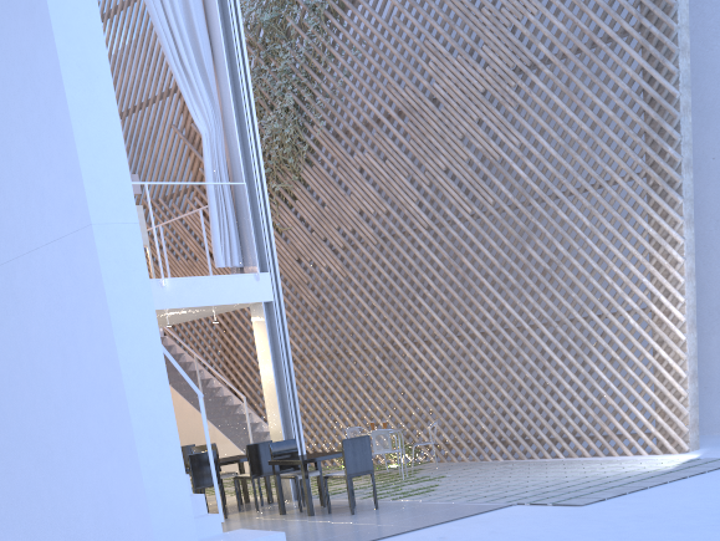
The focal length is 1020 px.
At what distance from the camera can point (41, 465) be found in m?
4.92

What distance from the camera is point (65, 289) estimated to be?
4.45 metres

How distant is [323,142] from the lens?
9.01 meters

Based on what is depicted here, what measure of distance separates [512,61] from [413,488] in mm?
2828

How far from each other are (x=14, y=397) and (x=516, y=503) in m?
2.52

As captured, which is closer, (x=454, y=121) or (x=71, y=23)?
(x=71, y=23)

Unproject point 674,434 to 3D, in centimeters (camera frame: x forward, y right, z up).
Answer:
(677, 204, -97)

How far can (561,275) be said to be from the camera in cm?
888

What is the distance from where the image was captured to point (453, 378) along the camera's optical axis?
810cm

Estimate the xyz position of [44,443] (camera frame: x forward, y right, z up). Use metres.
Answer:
(4.85, -1.45, -0.74)

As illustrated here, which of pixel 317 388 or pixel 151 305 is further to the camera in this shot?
pixel 317 388

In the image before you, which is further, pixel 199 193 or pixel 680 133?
pixel 199 193

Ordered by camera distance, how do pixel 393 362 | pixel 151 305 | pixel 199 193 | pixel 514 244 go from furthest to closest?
pixel 199 193, pixel 393 362, pixel 514 244, pixel 151 305

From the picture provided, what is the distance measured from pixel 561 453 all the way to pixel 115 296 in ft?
13.5

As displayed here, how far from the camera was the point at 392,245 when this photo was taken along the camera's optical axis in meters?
8.60

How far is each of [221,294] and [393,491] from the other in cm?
156

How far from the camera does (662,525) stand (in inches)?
167

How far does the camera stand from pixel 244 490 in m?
7.02

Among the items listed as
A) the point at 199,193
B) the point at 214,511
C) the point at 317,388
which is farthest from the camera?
the point at 199,193

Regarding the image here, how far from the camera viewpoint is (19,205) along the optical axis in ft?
15.4

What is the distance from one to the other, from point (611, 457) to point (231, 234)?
9.30 ft

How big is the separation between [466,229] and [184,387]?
3.32 m

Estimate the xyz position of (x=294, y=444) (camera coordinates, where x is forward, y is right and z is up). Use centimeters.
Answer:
(642, -41, -98)
